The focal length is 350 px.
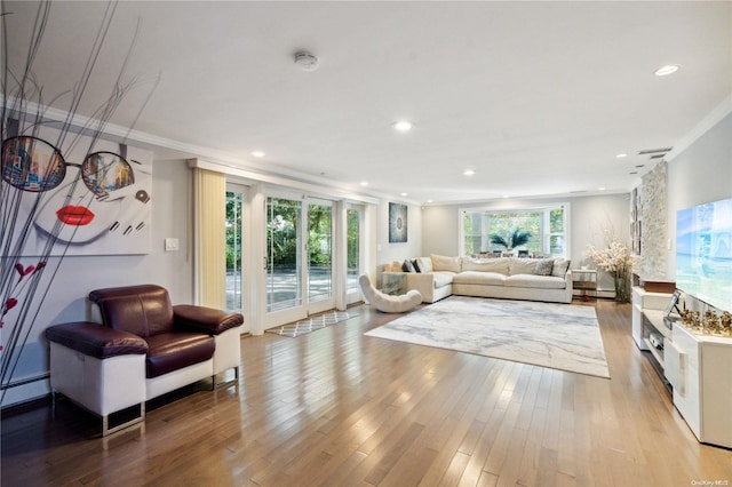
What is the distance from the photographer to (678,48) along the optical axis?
1867mm

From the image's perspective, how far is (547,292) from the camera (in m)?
6.76

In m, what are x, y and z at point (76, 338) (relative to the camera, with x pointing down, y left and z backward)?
(0.66, 2.01, -2.42)

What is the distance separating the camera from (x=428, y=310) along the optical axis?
6020 mm

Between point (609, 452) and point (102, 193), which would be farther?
point (102, 193)

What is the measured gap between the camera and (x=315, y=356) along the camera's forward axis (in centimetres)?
371

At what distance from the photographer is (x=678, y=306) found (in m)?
3.28

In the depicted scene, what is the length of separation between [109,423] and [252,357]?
1417 millimetres

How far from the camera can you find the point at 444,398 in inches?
108

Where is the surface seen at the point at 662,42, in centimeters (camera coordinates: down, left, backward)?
(-105, -155, -181)

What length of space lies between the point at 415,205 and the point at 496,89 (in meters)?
6.51

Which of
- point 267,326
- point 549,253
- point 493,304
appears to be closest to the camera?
point 267,326

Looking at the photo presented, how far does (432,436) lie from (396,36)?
7.67 feet

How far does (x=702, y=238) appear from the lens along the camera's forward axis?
2803 millimetres

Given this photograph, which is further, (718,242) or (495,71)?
(718,242)

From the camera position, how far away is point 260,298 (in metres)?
4.62

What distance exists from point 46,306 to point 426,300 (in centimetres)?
539

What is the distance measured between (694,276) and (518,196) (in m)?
5.09

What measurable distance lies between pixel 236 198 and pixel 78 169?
180 cm

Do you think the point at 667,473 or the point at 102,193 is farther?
the point at 102,193

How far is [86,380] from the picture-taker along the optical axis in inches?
92.4

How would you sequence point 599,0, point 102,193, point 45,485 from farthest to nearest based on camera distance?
point 102,193, point 45,485, point 599,0

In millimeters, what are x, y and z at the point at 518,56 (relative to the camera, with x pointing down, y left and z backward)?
(-1043, -852, -1940)
